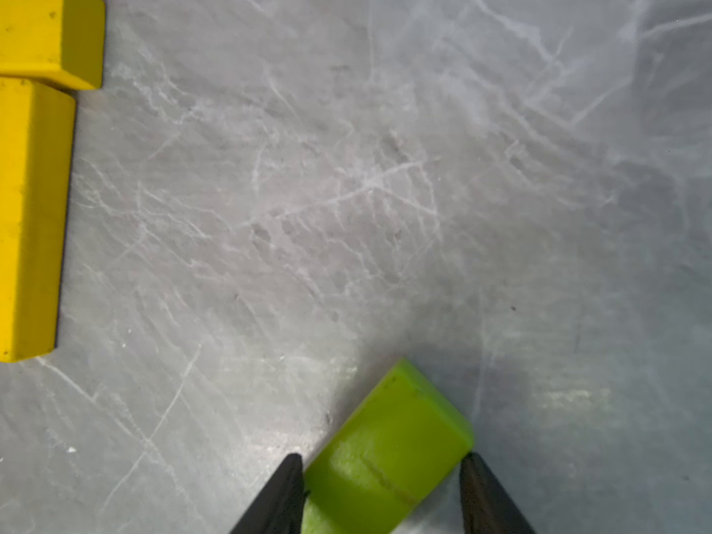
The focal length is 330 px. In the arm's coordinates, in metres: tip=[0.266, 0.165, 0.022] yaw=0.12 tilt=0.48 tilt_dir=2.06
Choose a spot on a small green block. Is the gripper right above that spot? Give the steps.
Small green block: pixel (380, 485)
Spot straight below the gripper: (385, 472)
Error right in the picture: about -0.001 m
Error up in the picture: about -0.002 m
Picture right, in the arm's axes = (cos(yaw), sin(yaw)) = (cos(0.12), sin(0.12)) = (0.993, 0.120)
Picture up, in the arm's axes = (-sin(yaw), cos(yaw)) = (-0.120, 0.993)
Move = error right * picture right + error up * picture up = -0.001 * (0.993, 0.120) + (-0.002) * (-0.120, 0.993) = (-0.001, -0.002) m
New position = tip + move = (0.266, 0.165) + (-0.001, -0.002) = (0.265, 0.163) m
Length of the move = sqrt((-0.001)^2 + (-0.002)^2) = 0.002 m
Lined up (within 0.02 m)? 0.002 < 0.02, so yes
